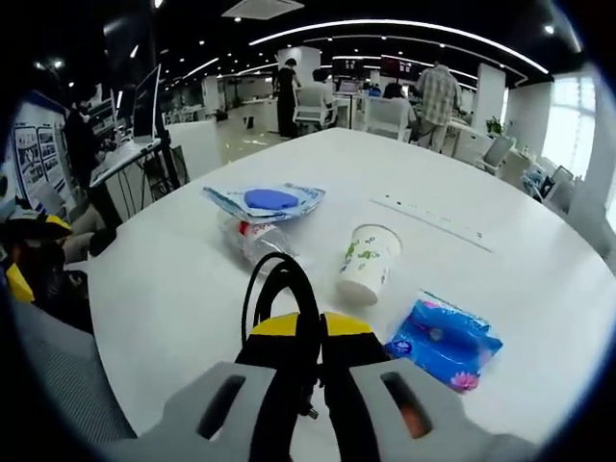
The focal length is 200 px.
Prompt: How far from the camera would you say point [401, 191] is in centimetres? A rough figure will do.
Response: around 44 cm

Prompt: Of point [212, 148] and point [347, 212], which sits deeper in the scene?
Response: point [212, 148]

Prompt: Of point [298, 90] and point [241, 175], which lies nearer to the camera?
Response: point [241, 175]

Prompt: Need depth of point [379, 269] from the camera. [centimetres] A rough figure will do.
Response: around 21 cm

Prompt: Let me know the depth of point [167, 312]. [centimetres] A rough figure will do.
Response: around 20 cm

